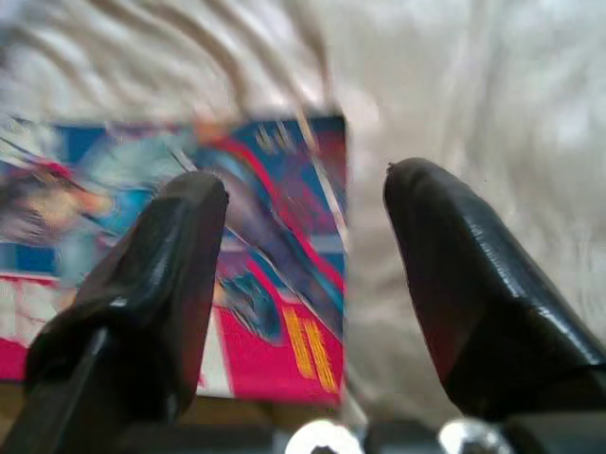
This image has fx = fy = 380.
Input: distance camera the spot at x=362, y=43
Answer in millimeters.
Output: Approx. 252 millimeters
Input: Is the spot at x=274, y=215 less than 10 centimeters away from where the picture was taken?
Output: No
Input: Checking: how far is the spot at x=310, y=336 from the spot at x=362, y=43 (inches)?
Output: Approx. 7.6 inches
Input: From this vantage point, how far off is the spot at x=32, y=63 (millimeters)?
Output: Approx. 271 millimeters
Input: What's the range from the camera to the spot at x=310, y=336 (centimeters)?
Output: Approx. 17.6 centimeters
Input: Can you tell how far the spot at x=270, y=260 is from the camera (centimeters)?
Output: Approx. 18.8 centimeters
